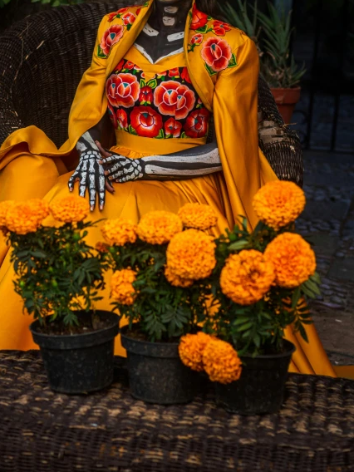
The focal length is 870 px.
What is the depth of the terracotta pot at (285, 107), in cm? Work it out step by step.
Edges: (287, 87), (287, 124)
Physical size ≈ 20.5 cm
Apparent size = 124 - 87 = 37 px
Depth = focal length * physical size / apparent size = 870 * 20.5 / 37 = 482.0 cm
